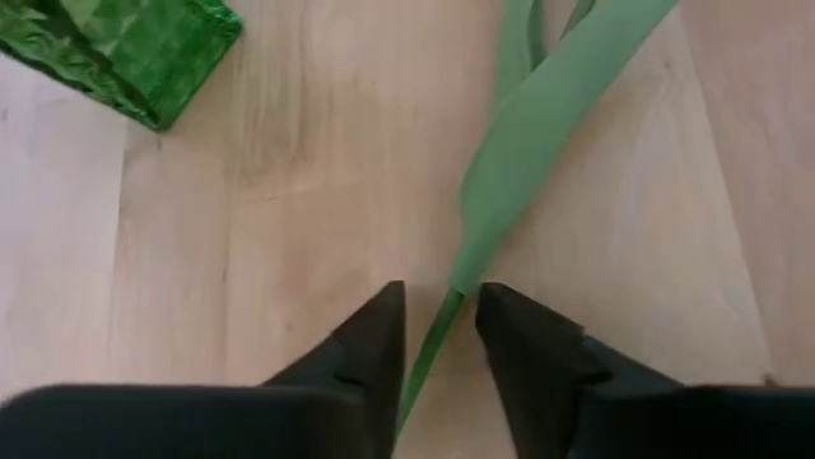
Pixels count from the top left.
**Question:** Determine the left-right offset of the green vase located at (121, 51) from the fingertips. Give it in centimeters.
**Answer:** 10.0 centimeters to the left

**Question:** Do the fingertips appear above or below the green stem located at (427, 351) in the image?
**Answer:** above

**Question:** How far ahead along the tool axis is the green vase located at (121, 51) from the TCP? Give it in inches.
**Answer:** 1.7 inches

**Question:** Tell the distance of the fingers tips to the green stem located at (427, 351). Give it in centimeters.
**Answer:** 1.3 centimeters

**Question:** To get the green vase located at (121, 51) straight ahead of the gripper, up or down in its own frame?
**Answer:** up

